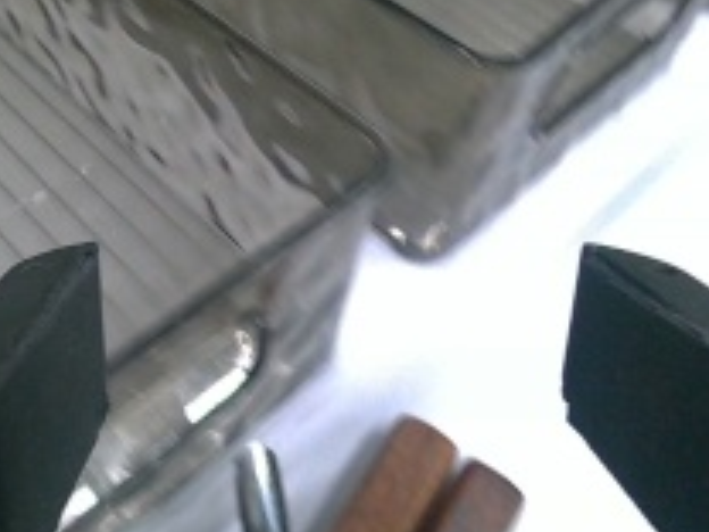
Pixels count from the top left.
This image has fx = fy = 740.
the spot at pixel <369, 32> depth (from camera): 177 millimeters.
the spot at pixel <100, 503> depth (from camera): 144 millimeters.
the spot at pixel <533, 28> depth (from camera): 296 millimeters.
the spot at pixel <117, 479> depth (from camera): 142 millimeters.
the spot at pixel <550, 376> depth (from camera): 210 millimeters.
